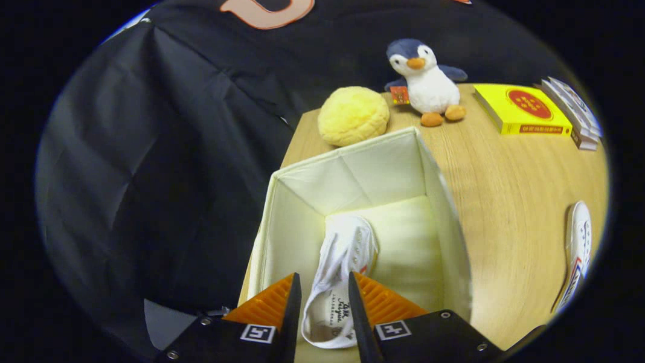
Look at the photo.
Q1. What's the depth of the yellow round plush at [354, 115] in this frame? Use inches. Use a full sentence.
A1. From the viewpoint of this photo, the yellow round plush at [354, 115] is 14.7 inches away.

Q2. What's the depth of the penguin toy at [425, 84] in this frame? Use inches. Use a full sentence.
A2. From the lens, the penguin toy at [425, 84] is about 12.8 inches away.

Q3. Between the spot at [357, 51] and the spot at [359, 95], what's closest to the camera? Use a full sentence.
A3. Of the spot at [357, 51] and the spot at [359, 95], the one in front from the camera's view is the spot at [359, 95].

